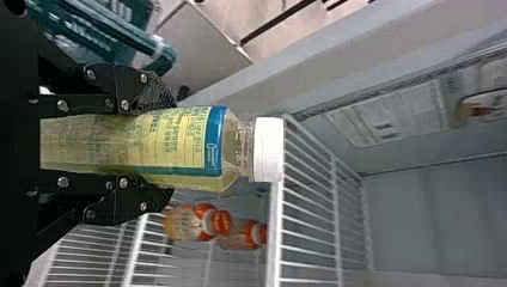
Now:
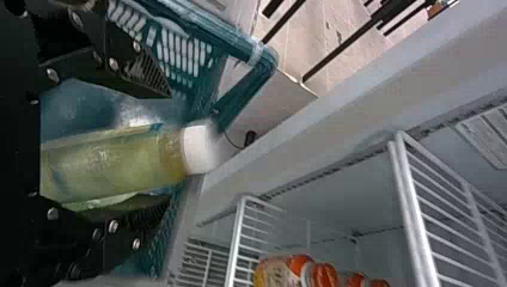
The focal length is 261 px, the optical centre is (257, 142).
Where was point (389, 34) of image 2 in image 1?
[332, 8]
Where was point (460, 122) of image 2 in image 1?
[327, 113]
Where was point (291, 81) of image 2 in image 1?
[229, 44]
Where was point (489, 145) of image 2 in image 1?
[348, 130]
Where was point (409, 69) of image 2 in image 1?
[289, 70]
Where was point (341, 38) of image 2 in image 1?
[285, 6]
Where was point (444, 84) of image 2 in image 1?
[313, 84]
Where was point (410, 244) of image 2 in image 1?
[270, 196]
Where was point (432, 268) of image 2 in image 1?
[279, 211]
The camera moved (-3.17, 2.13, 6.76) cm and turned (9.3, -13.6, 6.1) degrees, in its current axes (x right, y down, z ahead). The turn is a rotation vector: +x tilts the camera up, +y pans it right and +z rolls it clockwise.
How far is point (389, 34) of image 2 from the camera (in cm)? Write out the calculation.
In image 1: (332, 8)
Lens distortion: small
Corrected for the turn = (332, 8) rotated by (-9.3, 13.6, -6.1) degrees = (383, 38)
Disparity in x = 383 - 389 = -6 px, too small to triangulate
Depth by eye ≈ 247.0 cm
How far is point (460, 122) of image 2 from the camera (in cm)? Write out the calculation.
In image 1: (327, 113)
Lens distortion: small
Corrected for the turn = (327, 113) rotated by (-9.3, 13.6, -6.1) degrees = (397, 143)
Disparity in x = 397 - 460 = -63 px
Pixels from centre = 397 - 257 = 140 px
Depth = (focal length × move right - pixels from centre × move ahead) / disparity = (261 × (-3.17) - 140 × 6.76) / (-63) = (-827.37 - 946.4) / (-63) = -1773.77 / (-63) = 28.2 cm
